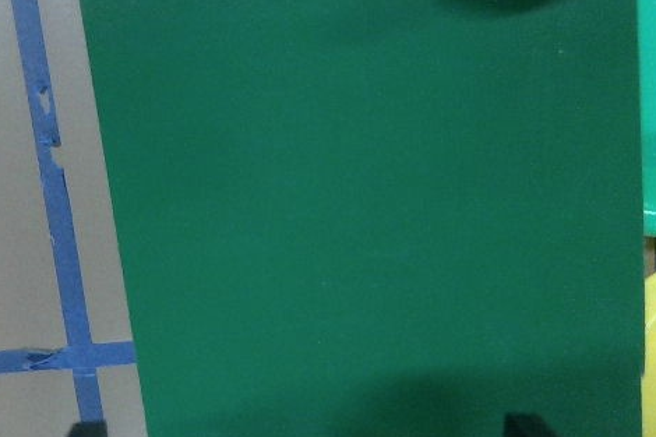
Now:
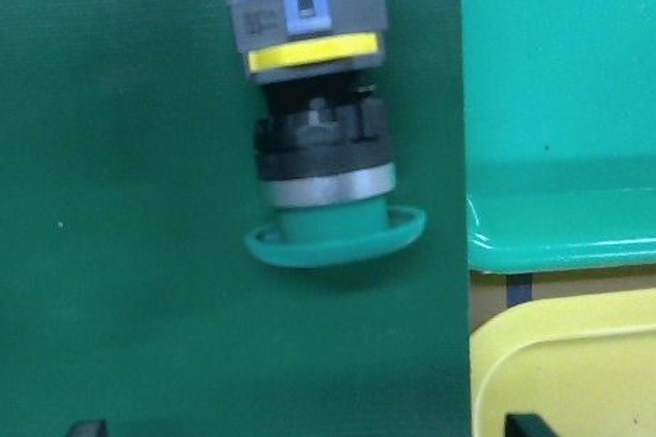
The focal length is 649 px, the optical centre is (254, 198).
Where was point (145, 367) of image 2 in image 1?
[357, 313]
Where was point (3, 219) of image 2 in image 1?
[242, 190]
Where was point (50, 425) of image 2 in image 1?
[278, 361]
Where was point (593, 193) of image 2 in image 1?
out of view
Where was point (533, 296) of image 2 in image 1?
out of view
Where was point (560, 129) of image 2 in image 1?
out of view
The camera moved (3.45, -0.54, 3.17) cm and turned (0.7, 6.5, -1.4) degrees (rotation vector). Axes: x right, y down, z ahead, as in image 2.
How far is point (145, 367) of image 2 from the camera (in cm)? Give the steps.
Match in image 1: (357, 313)
Lens distortion: small
With the camera's turn undone = (357, 313) rotated by (-0.7, -6.5, 1.4) degrees = (280, 321)
Shift in x = 280 - 145 = 135 px
Pixels from centre = 280 - 254 = 26 px
Depth = (focal length * move right - pixels from centre * move ahead) / shift = (649 * 3.45 - 26 * 3.17) / 135 = (2239.05 - 82.42) / 135 = 2156.63 / 135 = 16.0 cm
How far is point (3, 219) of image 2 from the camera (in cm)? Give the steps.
Match in image 1: (242, 190)
Lens distortion: small
With the camera's turn undone = (242, 190) rotated by (-0.7, -6.5, 1.4) degrees = (168, 197)
Shift in x = 168 - 3 = 165 px
Pixels from centre = 168 - 254 = -86 px
Depth = (focal length * move right - pixels from centre * move ahead) / shift = (649 * 3.45 - (-86) * 3.17) / 165 = (2239.05 - (-272.62)) / 165 = 2511.67 / 165 = 15.2 cm
